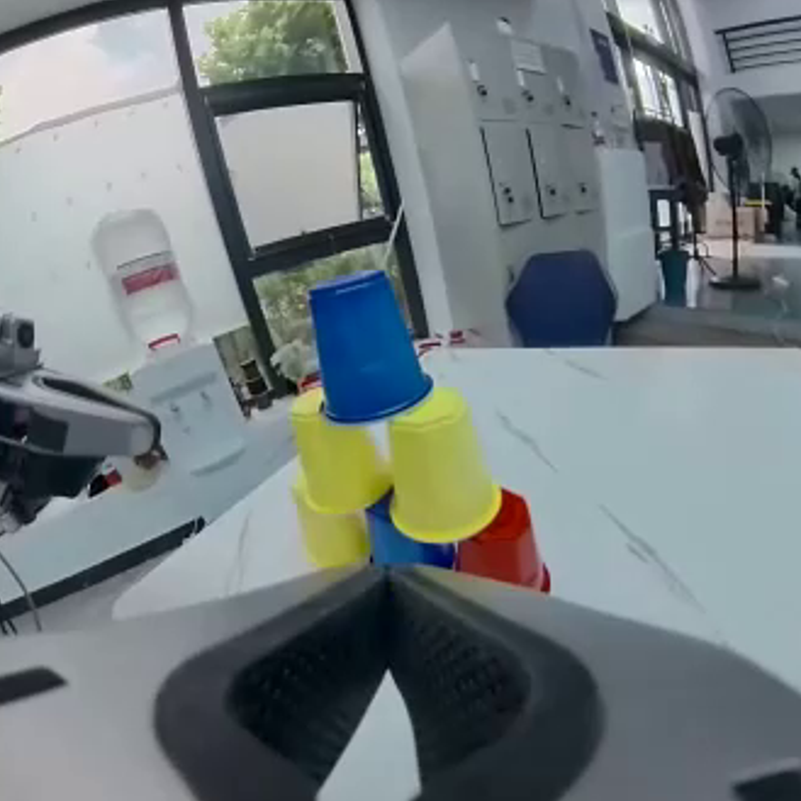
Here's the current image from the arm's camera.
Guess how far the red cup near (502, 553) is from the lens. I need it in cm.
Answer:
20.0 cm
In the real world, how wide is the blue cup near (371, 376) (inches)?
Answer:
1.9 in
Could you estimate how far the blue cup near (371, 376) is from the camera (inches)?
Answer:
7.7 in
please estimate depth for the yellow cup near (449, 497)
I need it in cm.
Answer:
20.1 cm
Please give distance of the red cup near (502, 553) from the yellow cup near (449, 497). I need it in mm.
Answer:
49 mm
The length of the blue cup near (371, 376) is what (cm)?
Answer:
7.8 cm
